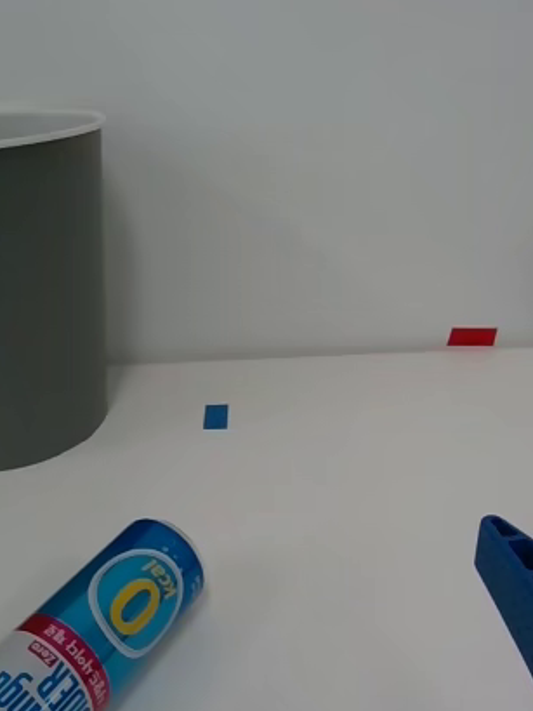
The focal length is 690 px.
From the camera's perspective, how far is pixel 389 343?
65.8 cm

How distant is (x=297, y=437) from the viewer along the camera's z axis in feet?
1.716

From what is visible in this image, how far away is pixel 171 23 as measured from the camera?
523mm

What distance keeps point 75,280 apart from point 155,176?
0.510 feet

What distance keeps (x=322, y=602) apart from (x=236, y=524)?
81 millimetres

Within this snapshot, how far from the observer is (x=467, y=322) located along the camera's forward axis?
654mm

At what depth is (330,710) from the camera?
1.033 ft

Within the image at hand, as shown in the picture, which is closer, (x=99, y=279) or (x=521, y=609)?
(x=521, y=609)

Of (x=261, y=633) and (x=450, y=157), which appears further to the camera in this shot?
(x=450, y=157)

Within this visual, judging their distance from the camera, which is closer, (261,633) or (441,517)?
(261,633)

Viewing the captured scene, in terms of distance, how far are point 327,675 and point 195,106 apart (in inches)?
16.86

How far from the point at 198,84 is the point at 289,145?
3.49 inches

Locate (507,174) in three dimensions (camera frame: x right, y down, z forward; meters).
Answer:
(0.206, -0.155, 0.595)

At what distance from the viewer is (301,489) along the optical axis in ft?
1.529

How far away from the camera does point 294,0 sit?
52.4 centimetres

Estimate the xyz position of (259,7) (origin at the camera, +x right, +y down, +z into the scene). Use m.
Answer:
(-0.005, -0.269, 0.523)

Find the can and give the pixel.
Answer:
[72, 663]

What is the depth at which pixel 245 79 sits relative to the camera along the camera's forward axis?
546 millimetres
